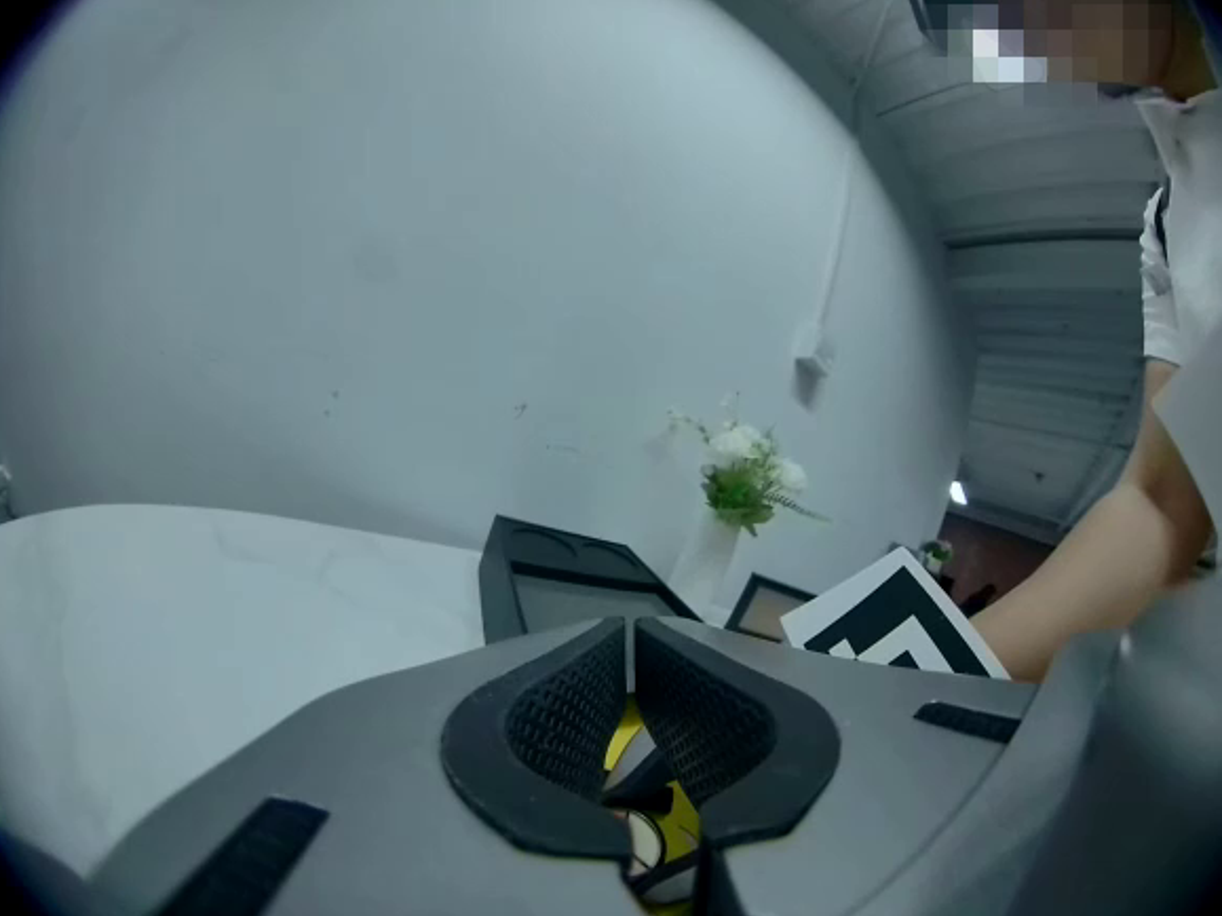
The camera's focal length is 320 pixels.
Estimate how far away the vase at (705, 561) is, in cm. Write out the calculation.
Physical span ≈ 7.5 cm
Opposite edges: (680, 551), (727, 571)
Span in the image = √((727 - 680)² + (571 - 551)²) = 51 px
Depth = focal length × physical span / span in the image = 320 × 7.5 / 51 = 47.1 cm
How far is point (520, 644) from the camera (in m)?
0.084
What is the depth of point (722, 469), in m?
0.414
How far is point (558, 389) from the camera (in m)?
0.447
